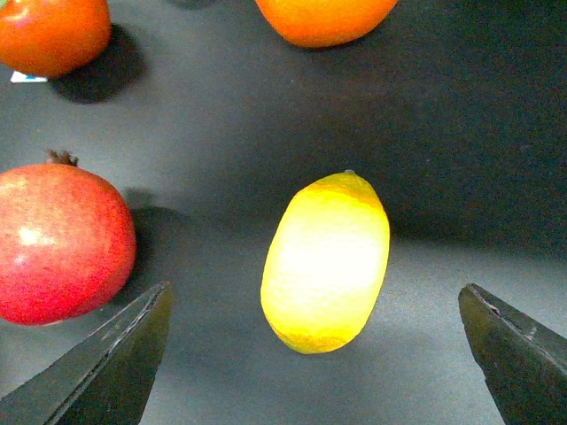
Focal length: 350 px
### Please compare the shelf near column 204, row 115 and point column 480, row 135 and say which is nearer to the camera.
Point column 480, row 135 is closest.

### Please compare point column 418, row 361 and point column 306, row 147 and say which is nearer to the camera.
Point column 418, row 361 is closest.

### Please compare the lemon near column 326, row 262 and point column 69, row 127 and say which is nearer to the camera.
The lemon near column 326, row 262 is closest.

### Please compare the pomegranate near column 58, row 243 and point column 159, row 90 and say which is nearer to the camera.
The pomegranate near column 58, row 243 is closest.

### Please compare point column 414, row 222 and point column 277, row 105 and say which is nearer to the camera.
Point column 414, row 222 is closest.

### what's the real distance the shelf near column 204, row 115 to the lemon near column 326, row 262
No need to be exact.
Looks like 0.15 m.

